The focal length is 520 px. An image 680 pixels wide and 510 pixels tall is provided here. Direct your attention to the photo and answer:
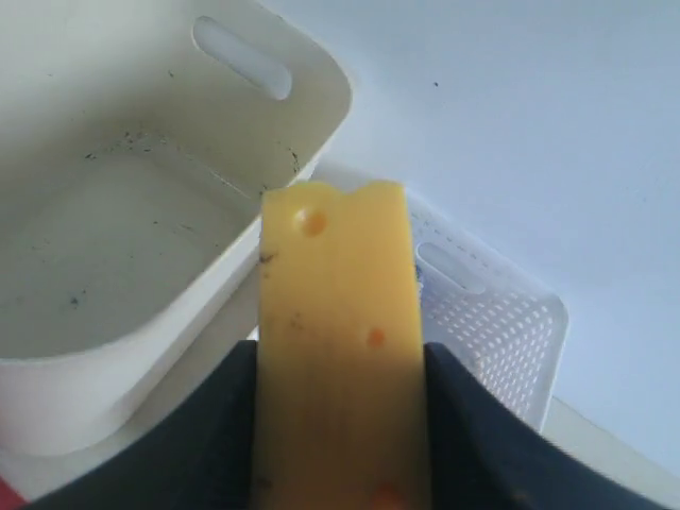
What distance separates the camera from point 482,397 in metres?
0.09

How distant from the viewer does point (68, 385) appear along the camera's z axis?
17.8 cm

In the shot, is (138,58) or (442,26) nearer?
(442,26)

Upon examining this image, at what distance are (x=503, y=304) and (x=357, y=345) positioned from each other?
0.28 m

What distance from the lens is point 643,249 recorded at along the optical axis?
29.7 centimetres

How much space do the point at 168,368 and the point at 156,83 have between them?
199mm

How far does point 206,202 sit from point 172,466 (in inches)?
13.05

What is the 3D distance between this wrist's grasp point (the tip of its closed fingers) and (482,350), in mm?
285

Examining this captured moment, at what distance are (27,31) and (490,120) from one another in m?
0.26

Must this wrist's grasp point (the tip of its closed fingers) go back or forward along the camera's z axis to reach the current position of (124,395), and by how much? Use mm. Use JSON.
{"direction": "forward", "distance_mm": 113}

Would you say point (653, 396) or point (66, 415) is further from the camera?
point (653, 396)

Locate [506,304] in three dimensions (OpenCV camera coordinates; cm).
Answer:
(11.3, 4.7, 35.4)

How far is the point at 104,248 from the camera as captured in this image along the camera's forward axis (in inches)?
13.31

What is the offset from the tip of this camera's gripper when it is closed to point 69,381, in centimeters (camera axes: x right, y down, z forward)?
(-9.1, 1.5, 5.6)

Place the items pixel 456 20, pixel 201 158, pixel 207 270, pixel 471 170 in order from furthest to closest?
pixel 201 158 > pixel 471 170 > pixel 456 20 > pixel 207 270

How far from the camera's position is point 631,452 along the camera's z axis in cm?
39.3

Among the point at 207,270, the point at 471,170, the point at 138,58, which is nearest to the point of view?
the point at 207,270

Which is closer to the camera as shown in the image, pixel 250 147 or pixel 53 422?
pixel 53 422

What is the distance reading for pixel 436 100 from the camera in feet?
0.99

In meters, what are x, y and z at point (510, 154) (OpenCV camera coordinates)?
(0.098, -0.045, 0.300)

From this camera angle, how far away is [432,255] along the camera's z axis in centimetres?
36.3

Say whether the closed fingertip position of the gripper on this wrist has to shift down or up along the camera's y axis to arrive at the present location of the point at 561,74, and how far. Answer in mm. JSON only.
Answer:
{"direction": "up", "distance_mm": 113}

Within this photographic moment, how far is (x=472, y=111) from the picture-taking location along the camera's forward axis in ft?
0.97

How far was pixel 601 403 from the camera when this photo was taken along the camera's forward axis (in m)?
0.38

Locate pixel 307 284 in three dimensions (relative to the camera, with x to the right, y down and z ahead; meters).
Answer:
(-0.006, 0.010, 0.106)

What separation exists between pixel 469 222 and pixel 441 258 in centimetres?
3.5

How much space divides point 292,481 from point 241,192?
325 millimetres
